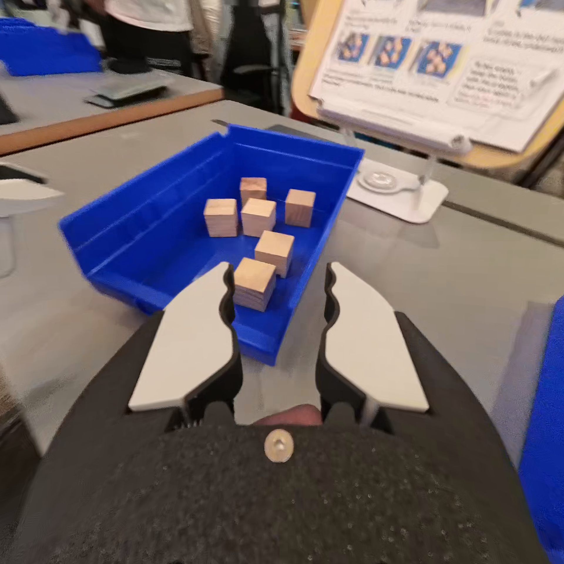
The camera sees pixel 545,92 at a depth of 24.1 cm.
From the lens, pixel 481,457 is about 5.1 cm away.
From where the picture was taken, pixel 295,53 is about 209.5 cm away.
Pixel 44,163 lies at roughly 47.3 cm from the camera.
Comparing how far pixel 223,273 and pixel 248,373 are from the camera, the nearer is pixel 223,273.
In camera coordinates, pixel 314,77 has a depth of 35.8 cm.
